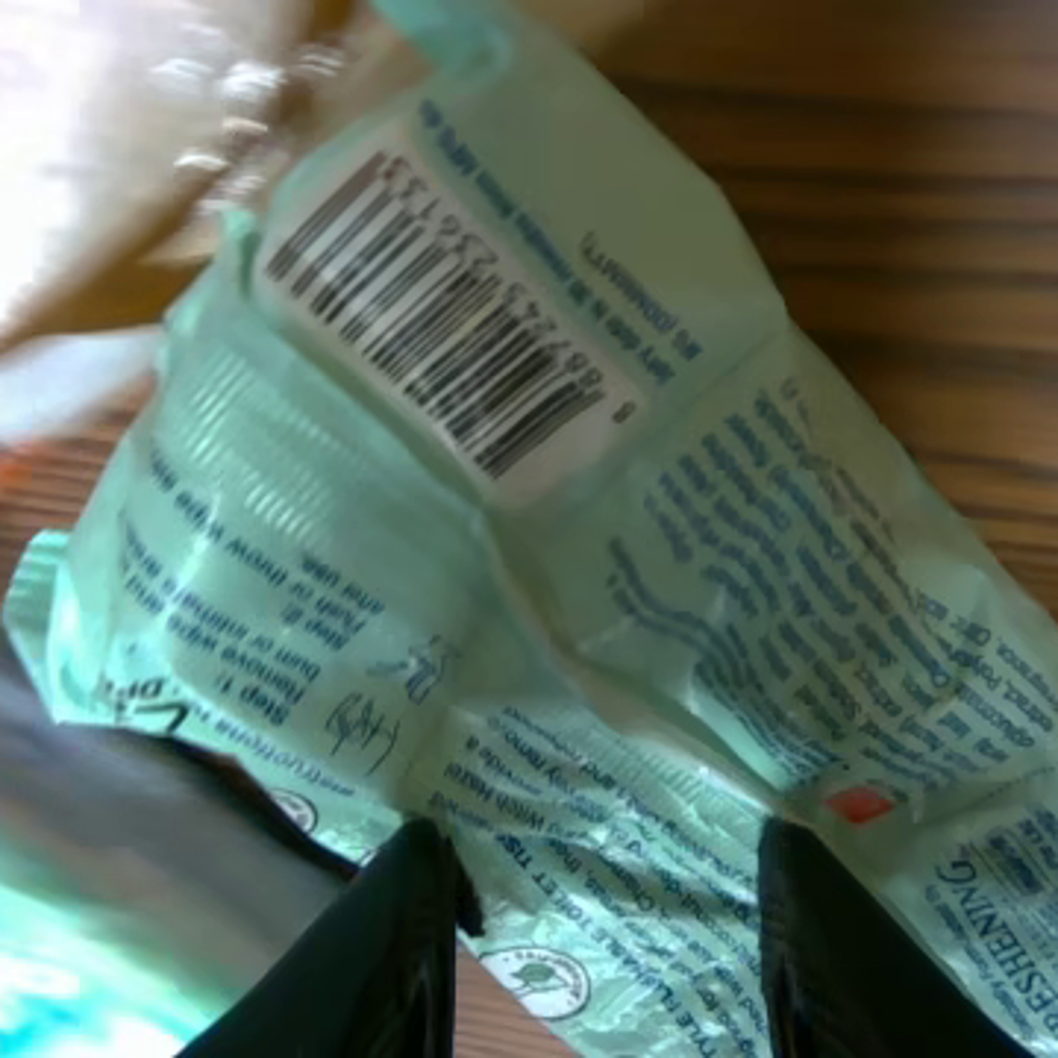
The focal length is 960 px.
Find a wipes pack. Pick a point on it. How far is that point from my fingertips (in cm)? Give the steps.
Where the fingertips would meet: pixel (633, 874), depth: about 9.5 cm
Wipes pack: pixel (515, 559), depth: about 7.7 cm
Ahead = object depth - fingertip depth = 7.7 - 9.5 = -1.8 cm
Right of the fingertips: about -0.9 cm
Down from the fingertips: about -3.2 cm
Straight-line distance = sqrt(ahead^2 + right^2 + down^2) = sqrt((-1.8)^2 + (-0.9)^2 + (-3.2)^2) = 3.8 cm
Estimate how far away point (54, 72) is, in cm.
7.7
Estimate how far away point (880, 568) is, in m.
0.081
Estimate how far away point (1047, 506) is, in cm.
9.7
